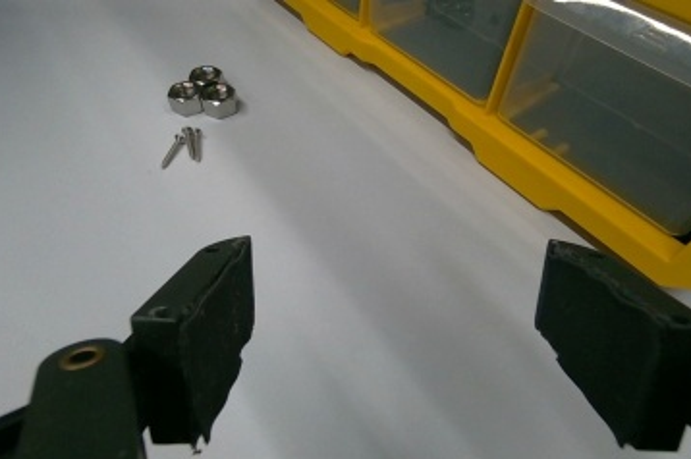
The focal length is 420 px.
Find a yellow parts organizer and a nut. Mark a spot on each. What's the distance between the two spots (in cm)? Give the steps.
Yellow parts organizer: pixel (597, 93), depth ~ 19.6 cm
Nut: pixel (221, 101), depth ~ 26.4 cm
Offset in the image plane ~ 19.9 cm
Depth offset = 26.4 - 19.6 = 6.8 cm
Total distance = sqrt(offset in the image plane**2 + depth offset**2) = sqrt(19.9**2 + 6.8**2) = 21.0 cm
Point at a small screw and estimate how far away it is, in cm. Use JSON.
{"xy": [180, 139], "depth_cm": 25.5}
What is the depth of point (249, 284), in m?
0.093
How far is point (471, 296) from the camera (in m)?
0.199
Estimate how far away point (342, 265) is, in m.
0.207
